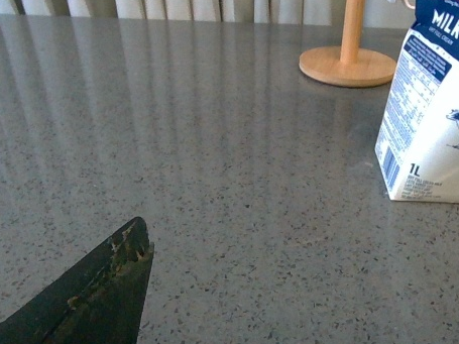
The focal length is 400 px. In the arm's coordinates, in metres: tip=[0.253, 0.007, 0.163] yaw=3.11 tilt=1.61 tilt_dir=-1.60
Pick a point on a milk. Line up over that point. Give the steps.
Milk: at (456, 62)
Going straight down, the gripper lands: below the picture
Error right in the picture ≈ 0.101 m
Error up in the picture ≈ 0.153 m
Picture right, in the arm's axes = (cos(yaw), sin(yaw)) = (cos(3.11), sin(3.11)) = (-1.000, 0.032)
Picture up, in the arm's axes = (-sin(yaw), cos(yaw)) = (-0.032, -1.000)
Move = error right * picture right + error up * picture up = 0.101 * (-1.000, 0.032) + 0.153 * (-0.032, -1.000) = (-0.106, -0.150) m
Goal = tip + move = (0.253, 0.007) + (-0.106, -0.150) = (0.147, -0.143) m
Length of the move = sqrt((-0.106)^2 + (-0.150)^2) = 0.184 m
Lined up before moving (within 0.02 m)? 0.184 >= 0.02, so no
